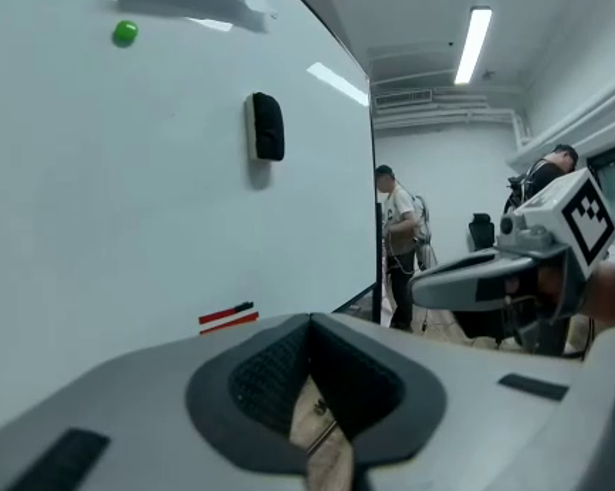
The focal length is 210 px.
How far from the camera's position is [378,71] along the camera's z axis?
2.66 meters

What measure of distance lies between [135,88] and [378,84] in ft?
13.13

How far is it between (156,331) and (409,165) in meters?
4.30

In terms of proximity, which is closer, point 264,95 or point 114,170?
point 114,170

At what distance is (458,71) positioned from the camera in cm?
180.8

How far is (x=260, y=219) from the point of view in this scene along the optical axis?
33.6 centimetres

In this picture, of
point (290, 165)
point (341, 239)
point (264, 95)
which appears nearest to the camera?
point (264, 95)

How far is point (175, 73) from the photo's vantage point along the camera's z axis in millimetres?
195

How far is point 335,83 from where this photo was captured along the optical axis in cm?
52.4

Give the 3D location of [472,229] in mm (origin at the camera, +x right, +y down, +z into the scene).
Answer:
(2777, -198, 3094)

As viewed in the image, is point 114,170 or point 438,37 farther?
point 438,37

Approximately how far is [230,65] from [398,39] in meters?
3.27

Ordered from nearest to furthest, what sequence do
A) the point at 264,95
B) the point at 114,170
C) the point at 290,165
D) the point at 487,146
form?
the point at 114,170
the point at 264,95
the point at 290,165
the point at 487,146

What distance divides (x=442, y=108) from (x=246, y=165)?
4.17 meters

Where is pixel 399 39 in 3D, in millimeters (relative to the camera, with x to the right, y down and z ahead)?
(1276, -2719, 1935)

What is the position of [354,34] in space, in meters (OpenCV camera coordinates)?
(0.637, -2.722, 1.952)

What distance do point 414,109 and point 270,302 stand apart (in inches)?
159.67

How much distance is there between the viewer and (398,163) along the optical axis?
12.113ft

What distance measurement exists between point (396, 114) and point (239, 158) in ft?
13.21

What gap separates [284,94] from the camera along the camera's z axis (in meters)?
0.36

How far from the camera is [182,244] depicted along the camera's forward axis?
9.37 inches

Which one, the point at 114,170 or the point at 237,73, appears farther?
the point at 237,73

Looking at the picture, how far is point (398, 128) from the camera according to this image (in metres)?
3.63
